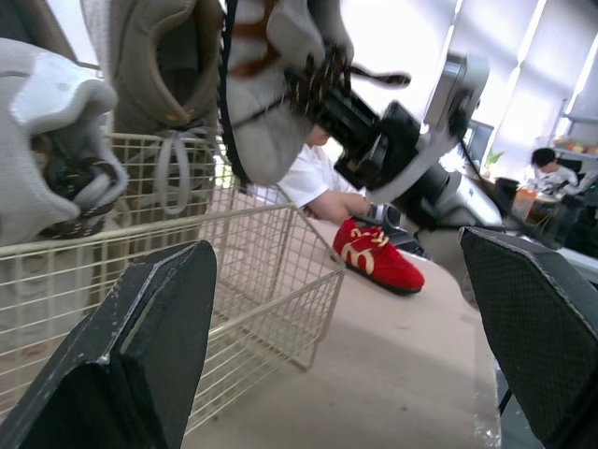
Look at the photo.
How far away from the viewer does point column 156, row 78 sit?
247 millimetres
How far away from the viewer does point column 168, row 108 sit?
257 millimetres
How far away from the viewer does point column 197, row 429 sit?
259 millimetres
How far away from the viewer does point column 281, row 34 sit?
226 millimetres
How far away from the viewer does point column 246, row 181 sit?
256 millimetres
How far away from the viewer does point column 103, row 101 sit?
165 millimetres
